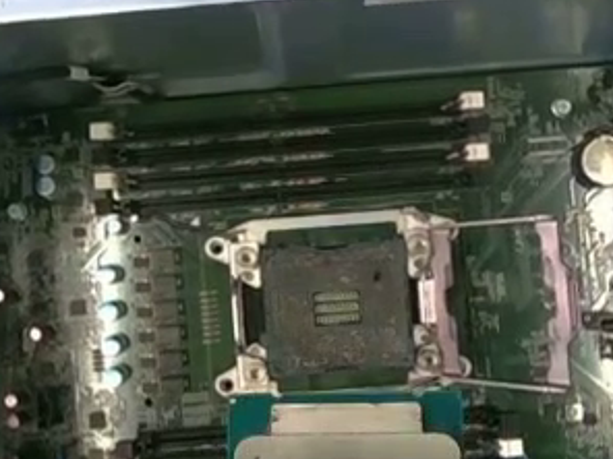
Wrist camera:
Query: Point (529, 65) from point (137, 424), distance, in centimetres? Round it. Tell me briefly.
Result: They're about 22 centimetres apart.
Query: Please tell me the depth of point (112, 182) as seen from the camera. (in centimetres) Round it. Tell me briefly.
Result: Estimated at 32 centimetres.
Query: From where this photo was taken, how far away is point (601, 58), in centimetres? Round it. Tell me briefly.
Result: It's roughly 33 centimetres from the lens.
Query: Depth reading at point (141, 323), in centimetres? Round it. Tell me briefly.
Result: Somewhere near 34 centimetres.
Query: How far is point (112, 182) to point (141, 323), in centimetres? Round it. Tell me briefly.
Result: It comes to 6 centimetres.
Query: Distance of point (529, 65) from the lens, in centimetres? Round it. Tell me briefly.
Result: Estimated at 33 centimetres.
